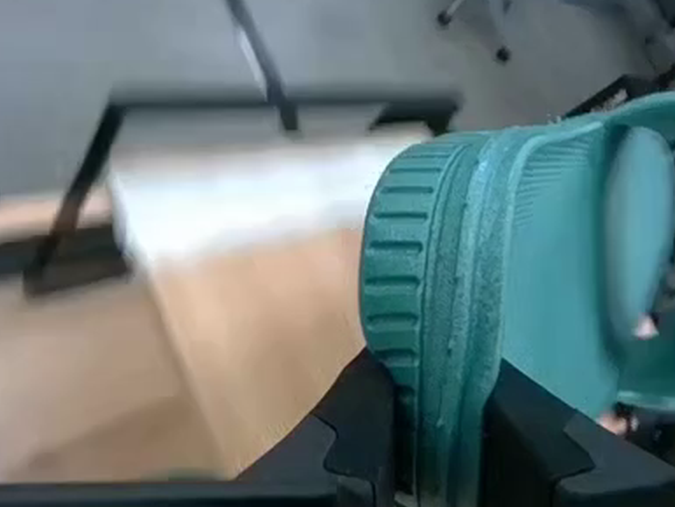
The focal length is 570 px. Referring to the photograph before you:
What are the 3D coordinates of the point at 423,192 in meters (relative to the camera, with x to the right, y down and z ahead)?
(0.014, -0.010, 0.092)

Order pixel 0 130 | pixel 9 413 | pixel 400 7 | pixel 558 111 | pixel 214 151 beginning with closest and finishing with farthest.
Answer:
pixel 214 151, pixel 9 413, pixel 0 130, pixel 400 7, pixel 558 111

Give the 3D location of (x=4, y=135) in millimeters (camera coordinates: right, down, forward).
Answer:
(-697, -246, 1233)

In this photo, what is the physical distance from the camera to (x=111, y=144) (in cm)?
21.3

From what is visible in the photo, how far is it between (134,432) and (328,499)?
32.4cm

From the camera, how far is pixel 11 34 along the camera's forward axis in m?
1.338

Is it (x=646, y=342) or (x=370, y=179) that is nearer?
(x=646, y=342)

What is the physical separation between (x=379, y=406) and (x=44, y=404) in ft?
0.938

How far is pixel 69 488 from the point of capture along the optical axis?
1.44 inches

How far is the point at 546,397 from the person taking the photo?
0.255ft

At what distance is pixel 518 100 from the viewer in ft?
8.917

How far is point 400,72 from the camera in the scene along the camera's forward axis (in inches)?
87.37

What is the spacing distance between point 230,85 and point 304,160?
149.1cm

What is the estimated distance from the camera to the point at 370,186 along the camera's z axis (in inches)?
11.91

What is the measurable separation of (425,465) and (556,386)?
7.2cm

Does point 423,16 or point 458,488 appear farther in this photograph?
point 423,16

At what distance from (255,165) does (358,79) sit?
6.174 ft

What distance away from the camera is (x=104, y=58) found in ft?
4.783

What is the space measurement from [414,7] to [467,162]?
8.632ft

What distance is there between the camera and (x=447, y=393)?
0.083 meters

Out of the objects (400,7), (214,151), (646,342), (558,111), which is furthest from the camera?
(558,111)

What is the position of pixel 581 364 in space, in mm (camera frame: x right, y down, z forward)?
(67, 30, 151)
